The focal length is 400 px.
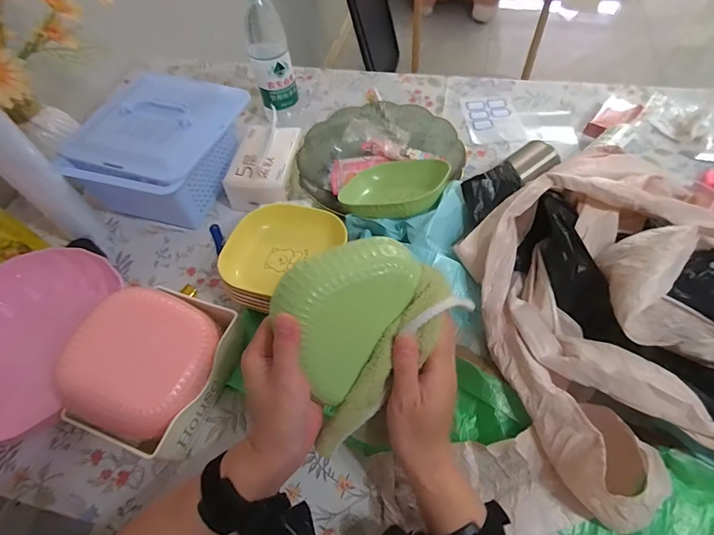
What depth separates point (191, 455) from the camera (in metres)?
0.430

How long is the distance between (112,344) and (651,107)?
0.856m

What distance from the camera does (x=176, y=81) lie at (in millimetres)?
611

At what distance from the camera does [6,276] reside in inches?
20.40

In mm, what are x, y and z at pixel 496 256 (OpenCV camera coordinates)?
(153, -12, 436)

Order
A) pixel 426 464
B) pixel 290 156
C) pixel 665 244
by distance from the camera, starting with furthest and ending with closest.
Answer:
pixel 290 156 → pixel 665 244 → pixel 426 464

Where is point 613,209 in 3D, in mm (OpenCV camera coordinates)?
(289, -66, 451)

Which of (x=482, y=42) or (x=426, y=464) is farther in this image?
(x=482, y=42)

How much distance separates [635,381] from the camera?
354mm

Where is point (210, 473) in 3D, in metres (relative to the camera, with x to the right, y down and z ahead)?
(-0.122, 0.171, 0.331)

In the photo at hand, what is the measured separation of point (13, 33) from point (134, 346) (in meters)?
0.478

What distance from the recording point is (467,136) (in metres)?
0.669

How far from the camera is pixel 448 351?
0.336 meters

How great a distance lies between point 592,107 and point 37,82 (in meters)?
0.921

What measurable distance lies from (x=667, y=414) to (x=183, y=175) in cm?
58.2

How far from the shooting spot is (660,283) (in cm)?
36.4

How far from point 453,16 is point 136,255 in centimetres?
243.3

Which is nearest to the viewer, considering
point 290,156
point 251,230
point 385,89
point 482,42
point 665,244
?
point 665,244

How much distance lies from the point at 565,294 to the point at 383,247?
22.6 centimetres

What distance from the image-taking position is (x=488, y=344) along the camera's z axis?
16.90 inches

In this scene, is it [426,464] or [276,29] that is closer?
[426,464]

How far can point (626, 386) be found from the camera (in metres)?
0.358

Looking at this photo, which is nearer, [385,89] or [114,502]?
[114,502]
